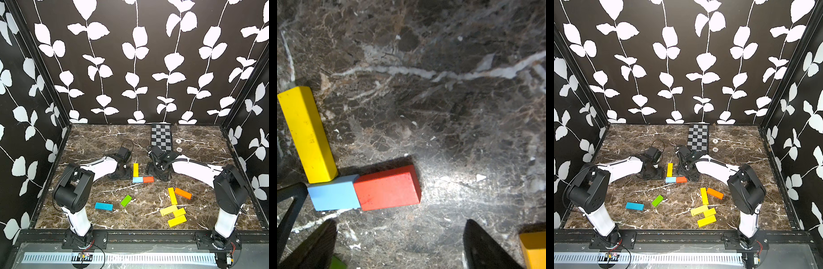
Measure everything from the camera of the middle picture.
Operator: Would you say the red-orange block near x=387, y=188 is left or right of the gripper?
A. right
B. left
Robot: B
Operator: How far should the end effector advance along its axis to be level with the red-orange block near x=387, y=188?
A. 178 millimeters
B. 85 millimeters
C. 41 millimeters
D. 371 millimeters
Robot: C
